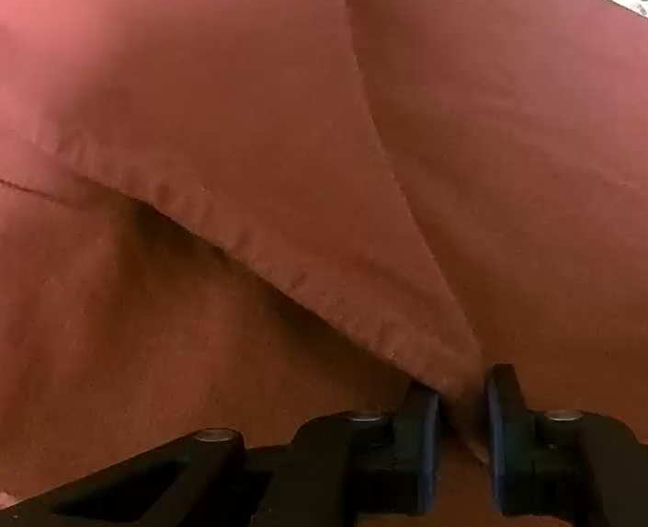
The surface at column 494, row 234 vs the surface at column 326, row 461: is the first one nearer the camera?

No.

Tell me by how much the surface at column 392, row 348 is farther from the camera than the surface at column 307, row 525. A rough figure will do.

70 mm.

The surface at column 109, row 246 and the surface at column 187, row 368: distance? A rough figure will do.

35 mm.

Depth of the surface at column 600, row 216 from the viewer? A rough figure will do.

168 mm.

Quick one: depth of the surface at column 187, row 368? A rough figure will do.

150 mm.

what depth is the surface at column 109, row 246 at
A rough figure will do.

159 mm.

